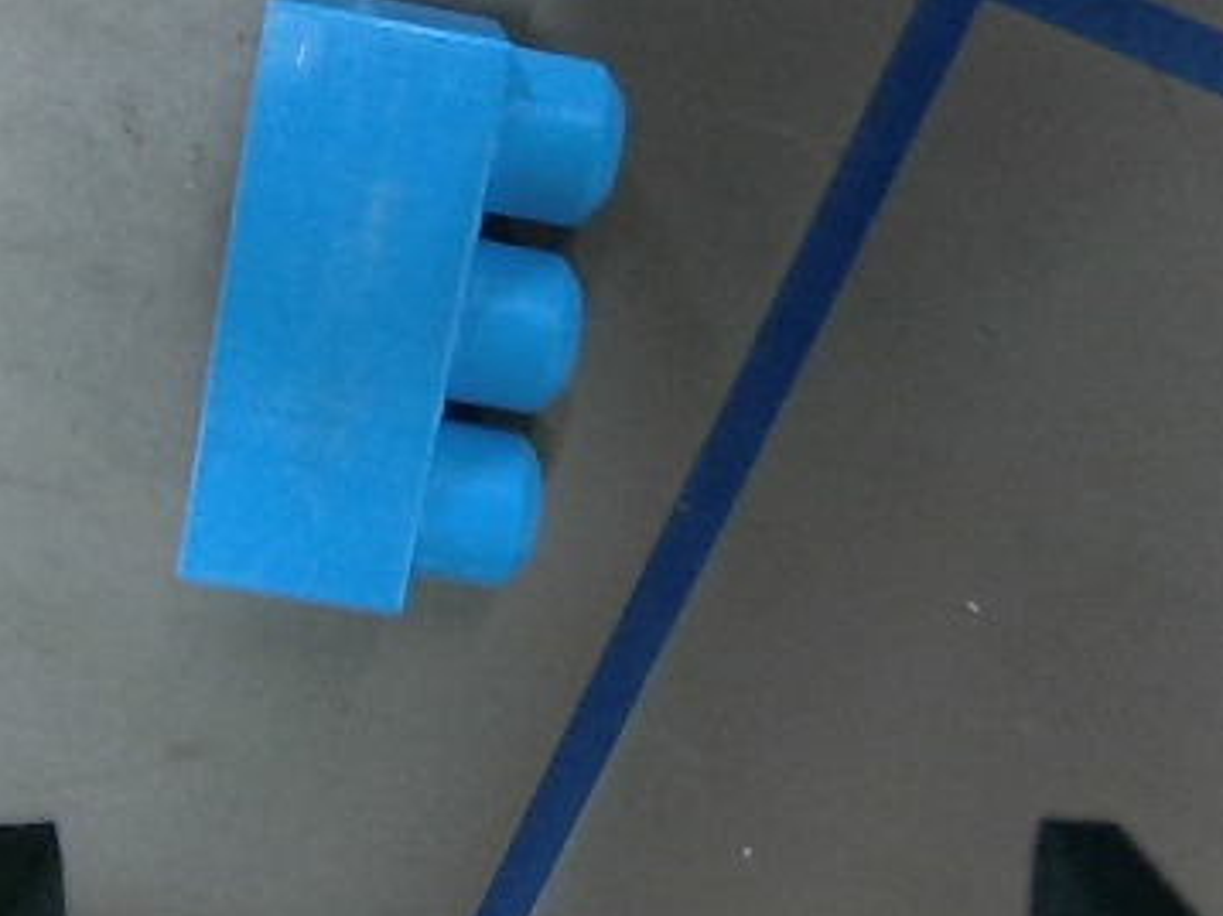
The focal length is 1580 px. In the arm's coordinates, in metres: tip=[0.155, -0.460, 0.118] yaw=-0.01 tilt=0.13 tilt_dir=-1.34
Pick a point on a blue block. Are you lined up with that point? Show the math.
Blue block: at (401, 124)
Spot straight below the gripper: (495, 477)
Offset right in the image ~ -0.015 m
Offset up in the image ~ 0.060 m
Image right, in the arm's axes = (cos(yaw), sin(yaw)) = (cos(-0.01), sin(-0.01)) = (1.000, -0.010)
Image up, in the arm's axes = (-sin(yaw), cos(yaw)) = (0.010, 1.000)
Move = offset right * image right + offset up * image up = -0.015 * (1.000, -0.010) + 0.060 * (0.010, 1.000) = (-0.014, 0.060) m
New position = tip + move = (0.155, -0.460) + (-0.014, 0.060) = (0.141, -0.400) m
Distance to move = sqrt((-0.014)**2 + 0.060**2) = 0.062 m
Lined up (within 0.02 m)? 0.062 >= 0.02, so no
